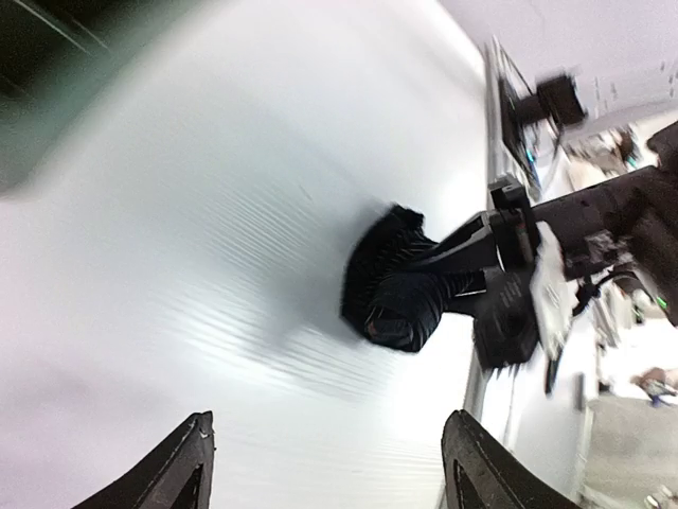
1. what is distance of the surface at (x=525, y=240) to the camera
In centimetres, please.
~19.2 cm
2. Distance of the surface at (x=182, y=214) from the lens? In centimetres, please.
~18.8 cm
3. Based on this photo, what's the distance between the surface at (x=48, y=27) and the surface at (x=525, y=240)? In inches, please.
~12.5 in
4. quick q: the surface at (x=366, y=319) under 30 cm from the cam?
yes
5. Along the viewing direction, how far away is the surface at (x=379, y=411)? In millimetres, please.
~248 mm
